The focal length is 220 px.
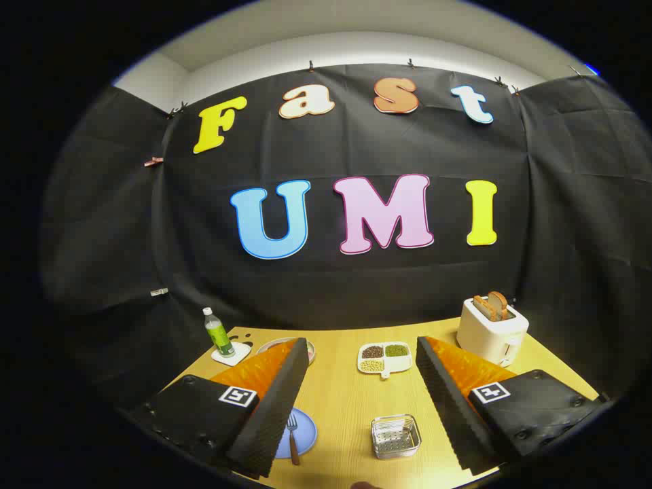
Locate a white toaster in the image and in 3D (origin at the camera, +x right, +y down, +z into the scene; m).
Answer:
(492, 331), at (0.364, 0.226, 0.357)

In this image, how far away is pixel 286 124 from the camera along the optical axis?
0.780 meters

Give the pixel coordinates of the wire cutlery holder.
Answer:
(396,436)

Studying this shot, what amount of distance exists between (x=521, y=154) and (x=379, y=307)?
101.0cm

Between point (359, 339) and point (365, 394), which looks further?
point (359, 339)

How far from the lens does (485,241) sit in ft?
2.321

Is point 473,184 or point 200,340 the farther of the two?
point 200,340

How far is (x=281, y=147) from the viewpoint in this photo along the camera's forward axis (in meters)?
0.795

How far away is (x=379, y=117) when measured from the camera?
0.713 meters

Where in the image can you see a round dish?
[310,348]

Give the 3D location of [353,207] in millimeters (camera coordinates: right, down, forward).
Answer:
(95, -152, 781)

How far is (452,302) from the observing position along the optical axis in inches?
30.06

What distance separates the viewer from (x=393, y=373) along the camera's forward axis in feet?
1.590

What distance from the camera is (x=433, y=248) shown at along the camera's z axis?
751mm

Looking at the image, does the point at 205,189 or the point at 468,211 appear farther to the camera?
the point at 205,189

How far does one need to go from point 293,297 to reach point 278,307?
0.091 metres

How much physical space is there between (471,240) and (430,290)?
280mm

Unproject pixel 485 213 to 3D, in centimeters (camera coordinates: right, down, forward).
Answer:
(60.9, -14.8, 69.3)

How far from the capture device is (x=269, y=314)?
906 millimetres

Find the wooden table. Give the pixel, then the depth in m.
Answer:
(337, 401), 0.405 m

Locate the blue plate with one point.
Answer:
[303,435]

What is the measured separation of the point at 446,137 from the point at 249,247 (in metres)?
0.930

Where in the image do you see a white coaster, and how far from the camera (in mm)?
(230, 354), 644 mm
